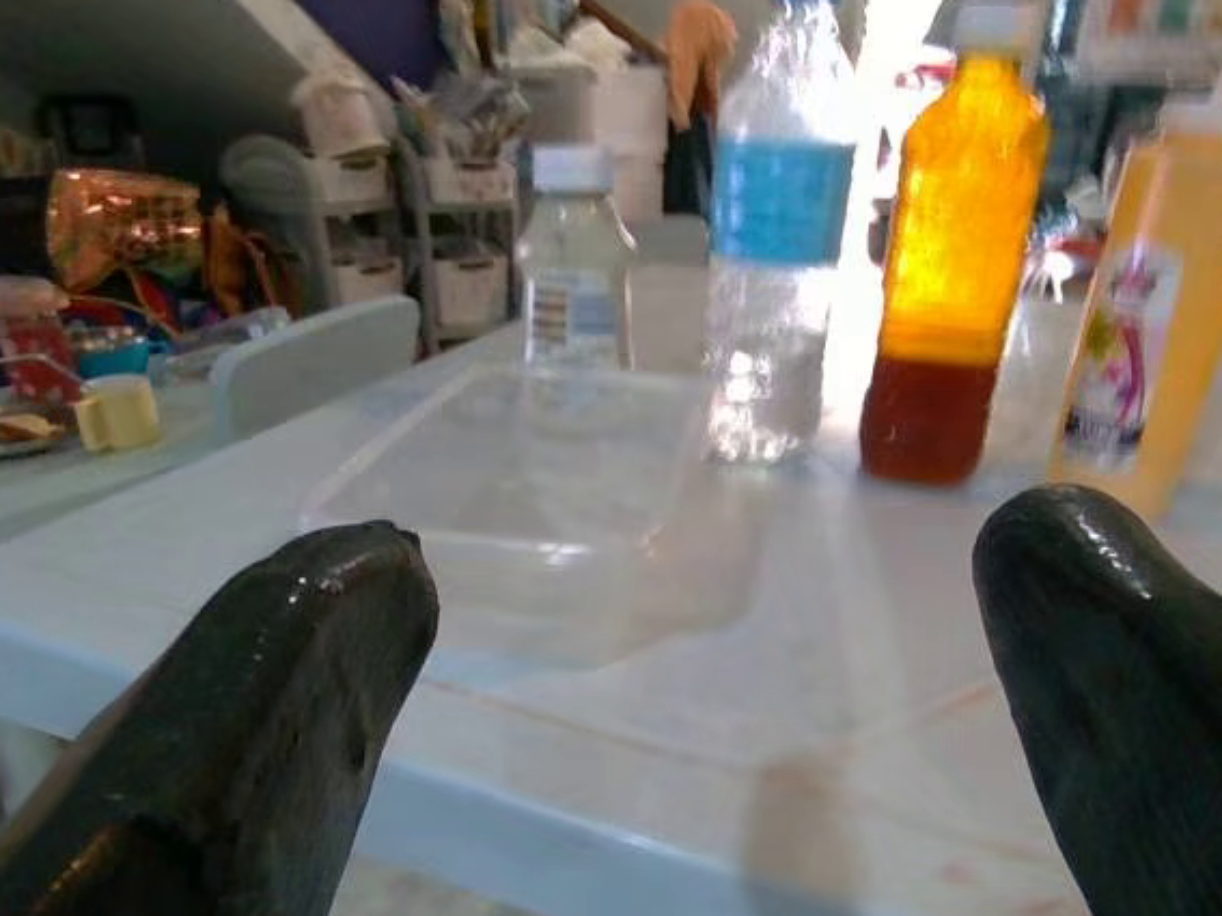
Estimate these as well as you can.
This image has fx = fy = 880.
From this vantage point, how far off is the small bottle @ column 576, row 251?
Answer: 0.406 m
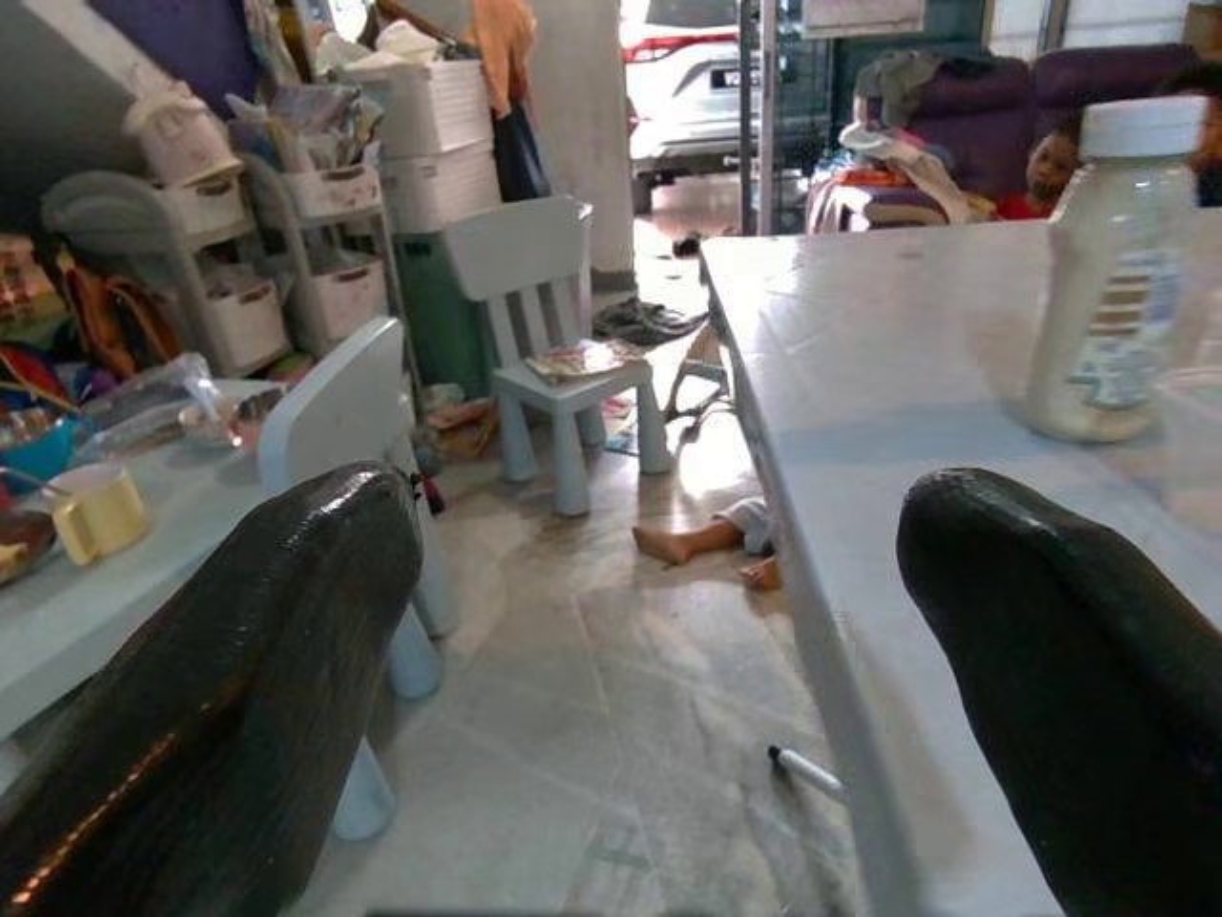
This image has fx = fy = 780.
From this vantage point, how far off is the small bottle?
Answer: 0.312 m
